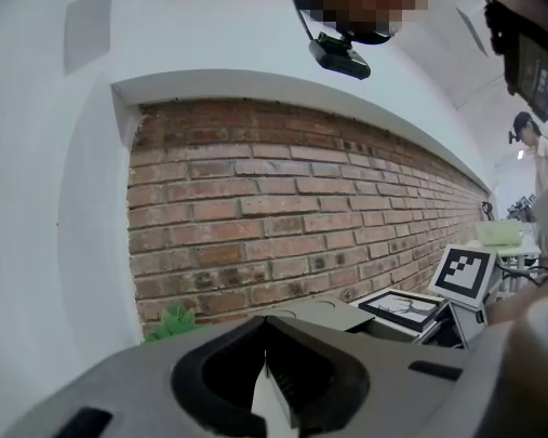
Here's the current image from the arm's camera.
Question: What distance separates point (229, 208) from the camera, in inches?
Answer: Roughly 16.3 in from the viewpoint.

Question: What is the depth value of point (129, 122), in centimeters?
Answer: Around 34.4 cm.

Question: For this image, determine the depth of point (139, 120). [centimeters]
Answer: About 38.1 cm from the camera.

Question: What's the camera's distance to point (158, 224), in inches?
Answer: About 13.8 in.

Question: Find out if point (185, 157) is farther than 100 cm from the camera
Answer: no

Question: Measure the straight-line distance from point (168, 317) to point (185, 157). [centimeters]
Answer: ~40.0 cm

